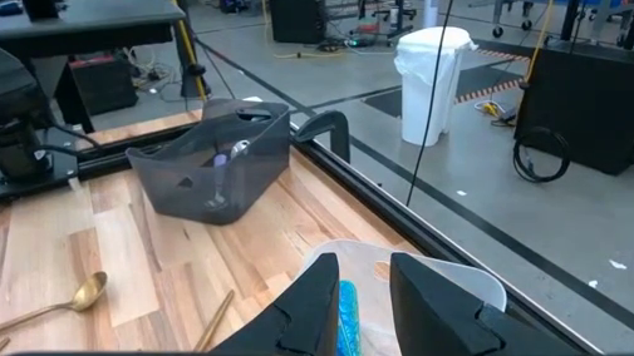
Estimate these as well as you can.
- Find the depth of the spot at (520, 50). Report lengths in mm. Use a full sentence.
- The spot at (520, 50) lies at roughly 3587 mm from the camera.
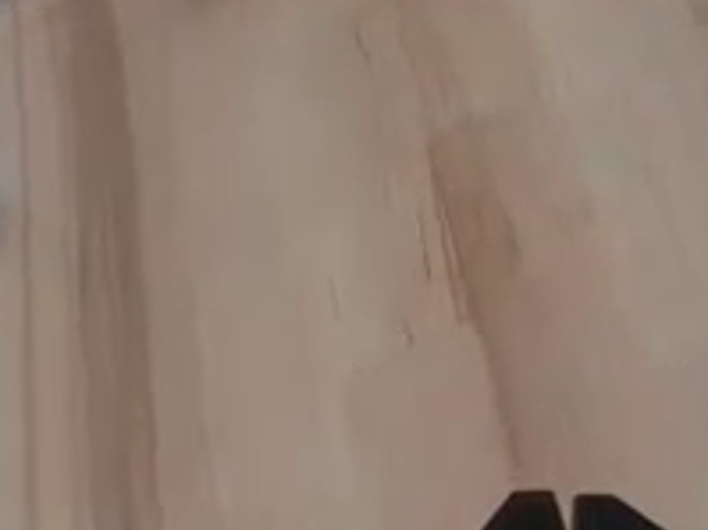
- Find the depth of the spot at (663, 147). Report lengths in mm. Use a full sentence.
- The spot at (663, 147) lies at roughly 349 mm from the camera.
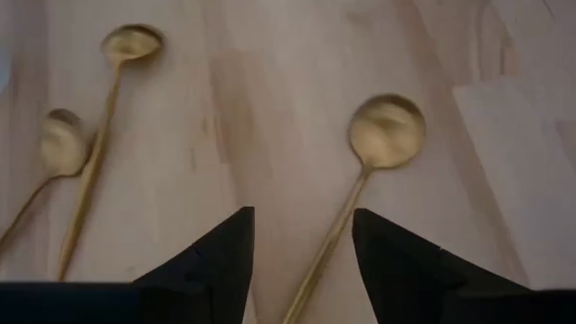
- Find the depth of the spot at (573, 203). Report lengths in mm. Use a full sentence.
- The spot at (573, 203) lies at roughly 172 mm from the camera.
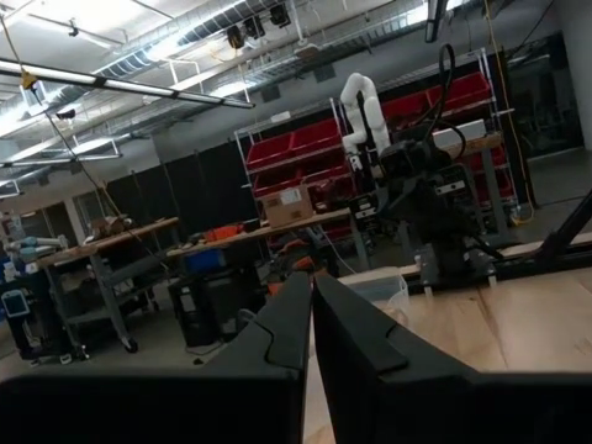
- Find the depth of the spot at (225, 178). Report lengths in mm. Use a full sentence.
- The spot at (225, 178) lies at roughly 4595 mm from the camera.
